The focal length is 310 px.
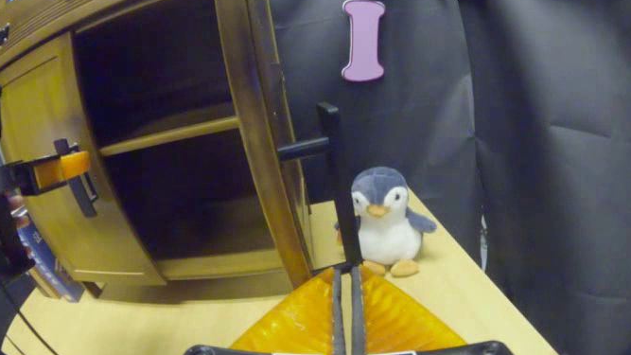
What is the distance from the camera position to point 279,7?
2.764 feet

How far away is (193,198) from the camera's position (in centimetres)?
78.4

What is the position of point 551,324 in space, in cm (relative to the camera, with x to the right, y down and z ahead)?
(61.9, 48.0, 54.1)

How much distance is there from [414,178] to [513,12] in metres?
0.745

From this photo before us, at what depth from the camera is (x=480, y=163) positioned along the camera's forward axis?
1.000 meters

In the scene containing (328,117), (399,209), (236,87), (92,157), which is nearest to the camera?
(236,87)

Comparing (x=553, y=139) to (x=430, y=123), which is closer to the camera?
(x=553, y=139)

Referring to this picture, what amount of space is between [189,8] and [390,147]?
0.836m

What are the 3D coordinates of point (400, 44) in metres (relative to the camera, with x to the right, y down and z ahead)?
(0.282, -0.507, 0.893)

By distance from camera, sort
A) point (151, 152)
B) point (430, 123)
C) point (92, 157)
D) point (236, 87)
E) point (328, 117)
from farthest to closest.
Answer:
point (430, 123) > point (151, 152) > point (92, 157) > point (328, 117) > point (236, 87)

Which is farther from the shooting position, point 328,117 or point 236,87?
point 328,117

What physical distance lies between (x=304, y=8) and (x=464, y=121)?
721 mm

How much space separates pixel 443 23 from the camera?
843 millimetres

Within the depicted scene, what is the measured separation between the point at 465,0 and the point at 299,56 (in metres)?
0.598

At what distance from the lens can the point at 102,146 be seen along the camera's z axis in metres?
0.383

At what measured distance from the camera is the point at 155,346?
410 millimetres

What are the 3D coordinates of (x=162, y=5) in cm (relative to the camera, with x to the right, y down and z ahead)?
(-22.2, -26.2, 31.6)

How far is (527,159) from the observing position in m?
0.668

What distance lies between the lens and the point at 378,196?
1.606 feet

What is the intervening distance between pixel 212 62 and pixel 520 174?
34.60 inches

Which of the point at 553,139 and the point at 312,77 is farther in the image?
the point at 312,77

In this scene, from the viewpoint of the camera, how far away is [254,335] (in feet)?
0.284

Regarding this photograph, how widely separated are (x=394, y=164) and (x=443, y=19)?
62.6cm
